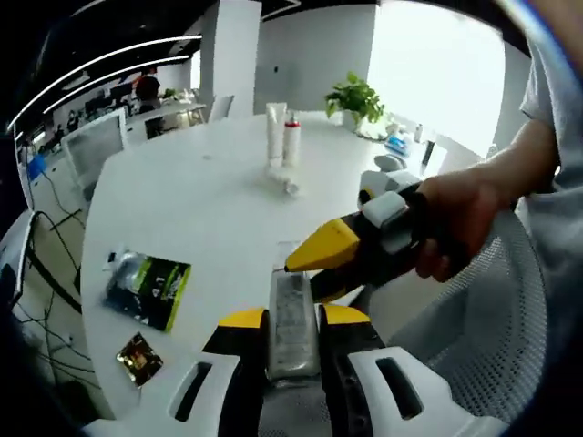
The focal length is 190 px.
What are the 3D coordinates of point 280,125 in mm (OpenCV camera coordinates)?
(-39, -242, 461)

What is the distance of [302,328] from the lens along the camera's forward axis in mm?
85

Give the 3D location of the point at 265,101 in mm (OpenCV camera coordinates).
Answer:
(-563, -2233, 3190)

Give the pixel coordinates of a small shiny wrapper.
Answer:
(139, 358)

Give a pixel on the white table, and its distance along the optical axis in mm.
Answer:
[209,209], 369 mm

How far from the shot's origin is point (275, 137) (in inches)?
18.41

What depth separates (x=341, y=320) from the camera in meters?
0.082

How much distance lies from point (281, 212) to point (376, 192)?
0.737 feet

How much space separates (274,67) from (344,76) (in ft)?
4.602

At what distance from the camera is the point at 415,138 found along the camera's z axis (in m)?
1.274

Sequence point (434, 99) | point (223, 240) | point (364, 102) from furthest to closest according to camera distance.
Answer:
point (434, 99) → point (364, 102) → point (223, 240)

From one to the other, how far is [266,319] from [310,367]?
0.039 metres

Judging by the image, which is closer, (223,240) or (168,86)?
(223,240)

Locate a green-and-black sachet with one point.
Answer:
(148, 289)

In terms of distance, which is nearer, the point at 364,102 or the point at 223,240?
the point at 223,240

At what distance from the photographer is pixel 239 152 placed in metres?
0.612

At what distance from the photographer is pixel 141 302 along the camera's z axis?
194 millimetres

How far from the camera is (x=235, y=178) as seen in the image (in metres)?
0.472

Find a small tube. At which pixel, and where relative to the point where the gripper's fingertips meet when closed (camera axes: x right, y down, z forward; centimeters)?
[285, 181], offset (-1.9, -13.3, 30.6)

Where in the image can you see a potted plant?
(358, 97)

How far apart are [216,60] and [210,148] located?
2.418 meters

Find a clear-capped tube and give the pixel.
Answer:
(292, 311)

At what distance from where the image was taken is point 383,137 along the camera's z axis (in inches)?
38.73
